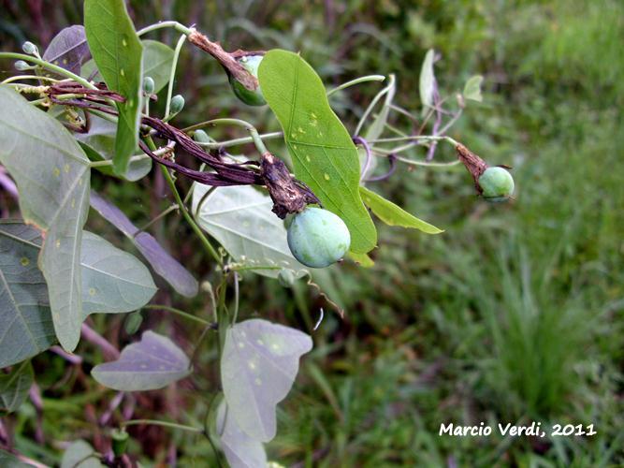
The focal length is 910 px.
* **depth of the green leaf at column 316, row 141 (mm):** 194
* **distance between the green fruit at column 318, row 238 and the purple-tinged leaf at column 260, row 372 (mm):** 66
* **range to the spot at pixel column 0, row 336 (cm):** 21
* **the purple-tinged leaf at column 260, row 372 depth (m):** 0.24
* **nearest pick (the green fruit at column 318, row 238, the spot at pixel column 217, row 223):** green fruit at column 318, row 238
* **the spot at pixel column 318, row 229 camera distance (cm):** 19
